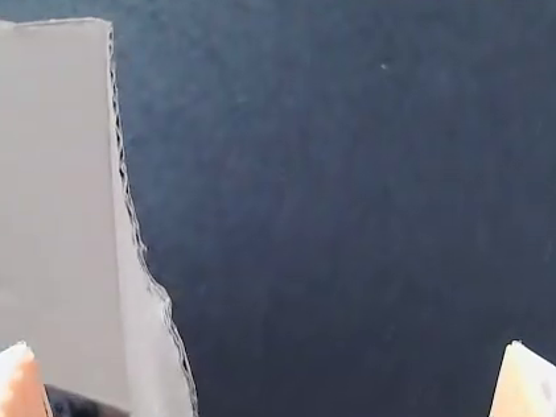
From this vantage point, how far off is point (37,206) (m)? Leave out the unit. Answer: 0.20
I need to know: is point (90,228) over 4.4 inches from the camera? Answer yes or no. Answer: Yes.
